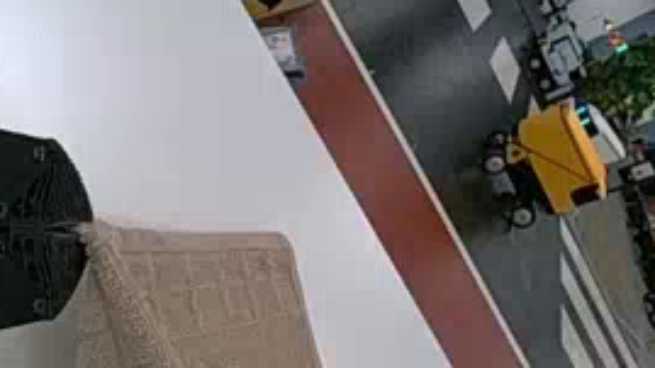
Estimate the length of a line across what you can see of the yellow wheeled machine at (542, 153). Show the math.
Real size ≈ 79.2 cm
Opposite edges: (527, 118), (567, 213)
Size in pixels = √((567 - 527)² + (213 - 118)²) = 103 px
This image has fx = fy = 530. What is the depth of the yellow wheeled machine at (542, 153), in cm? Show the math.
Distance from the camera = focal length × real size / size in pixels = 530 × 79.2 / 103 = 407.5 cm
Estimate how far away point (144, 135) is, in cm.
37.8
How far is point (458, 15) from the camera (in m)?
5.72
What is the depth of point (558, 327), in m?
4.37
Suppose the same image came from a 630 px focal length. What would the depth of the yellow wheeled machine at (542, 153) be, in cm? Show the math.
Distance from the camera = focal length × real size / size in pixels = 630 × 79.2 / 103 = 484.4 cm
